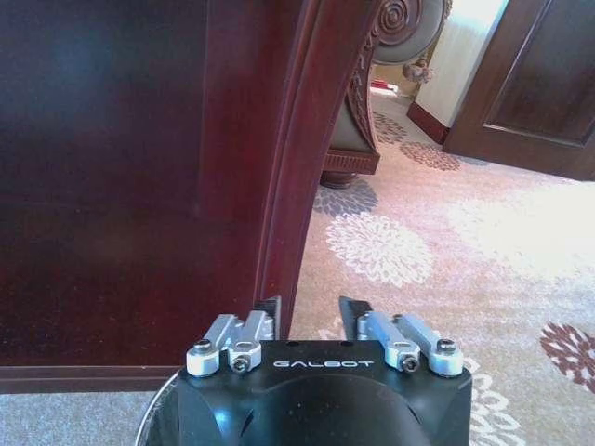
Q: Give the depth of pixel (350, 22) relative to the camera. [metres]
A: 0.364 metres
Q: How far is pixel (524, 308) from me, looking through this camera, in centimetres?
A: 102.9 centimetres
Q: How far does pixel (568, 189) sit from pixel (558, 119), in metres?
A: 0.349 metres
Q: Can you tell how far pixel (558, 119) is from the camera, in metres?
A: 1.736 metres
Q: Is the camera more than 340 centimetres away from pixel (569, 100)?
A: no
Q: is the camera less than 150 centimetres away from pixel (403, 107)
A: no
